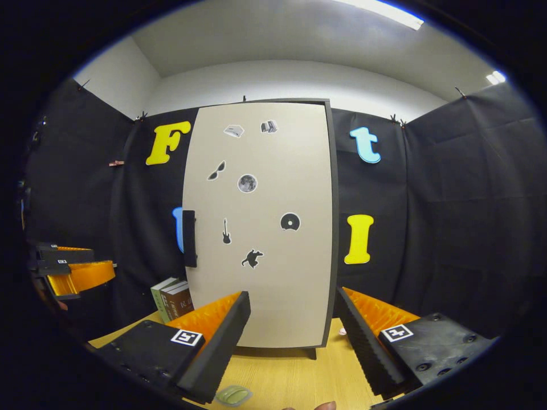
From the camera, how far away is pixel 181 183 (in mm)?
907

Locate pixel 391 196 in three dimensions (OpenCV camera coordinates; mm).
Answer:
(700, -61, 926)

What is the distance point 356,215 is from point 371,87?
124.4 centimetres

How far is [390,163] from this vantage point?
36.87 inches

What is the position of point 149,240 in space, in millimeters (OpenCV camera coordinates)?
(-689, 210, 822)

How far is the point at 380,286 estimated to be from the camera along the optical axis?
86.2 cm

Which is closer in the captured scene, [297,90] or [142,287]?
[142,287]

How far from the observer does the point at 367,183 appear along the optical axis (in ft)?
3.03

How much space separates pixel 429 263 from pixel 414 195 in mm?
500

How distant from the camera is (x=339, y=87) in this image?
106.4cm

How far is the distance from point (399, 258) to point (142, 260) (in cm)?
151.3

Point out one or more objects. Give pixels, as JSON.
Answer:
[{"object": "shut cabinet door", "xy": [264, 228]}]

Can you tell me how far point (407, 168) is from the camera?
3.109 feet

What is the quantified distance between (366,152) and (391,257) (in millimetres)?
726

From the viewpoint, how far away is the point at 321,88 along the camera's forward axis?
107.5 centimetres

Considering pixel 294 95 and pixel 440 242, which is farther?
pixel 294 95

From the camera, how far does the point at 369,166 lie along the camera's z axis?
0.93m
